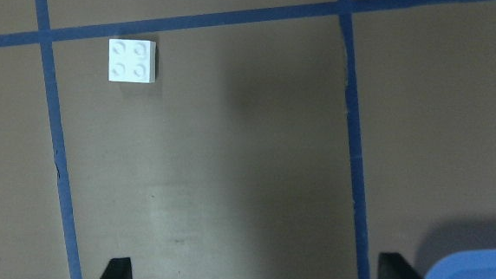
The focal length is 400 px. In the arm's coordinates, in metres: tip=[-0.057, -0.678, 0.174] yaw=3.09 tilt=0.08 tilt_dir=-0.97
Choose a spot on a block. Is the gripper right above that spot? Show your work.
Block: at (130, 55)
Going straight down, the gripper lands at: (247, 178)
Error right in the image ≈ -0.088 m
Error up in the image ≈ 0.101 m
Image right, in the arm's axes = (cos(yaw), sin(yaw)) = (cos(3.09), sin(3.09)) = (-0.999, 0.052)
Image up, in the arm's axes = (-sin(yaw), cos(yaw)) = (-0.052, -0.999)
Move = error right × image right + error up × image up = -0.088 × (-0.999, 0.052) + 0.101 × (-0.052, -0.999) = (0.083, -0.105) m
Target = tip + move = (-0.057, -0.678) + (0.083, -0.105) = (0.026, -0.783) m
Length of the move = √(0.083² + (-0.105)²) = 0.134 m
Lined up (within 0.02 m)? 0.134 ≥ 0.02, so no
